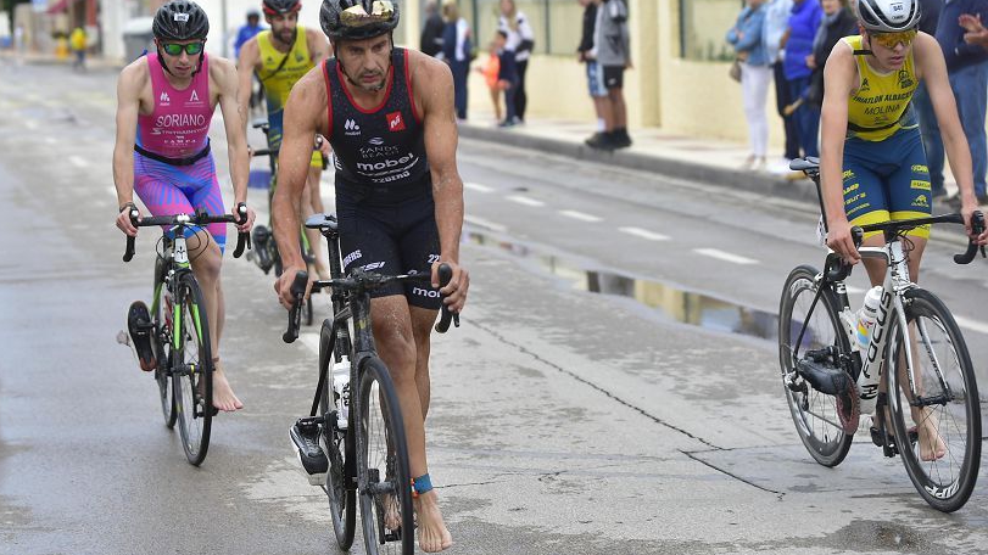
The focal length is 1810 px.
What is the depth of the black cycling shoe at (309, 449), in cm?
603.9
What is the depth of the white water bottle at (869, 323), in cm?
662.1
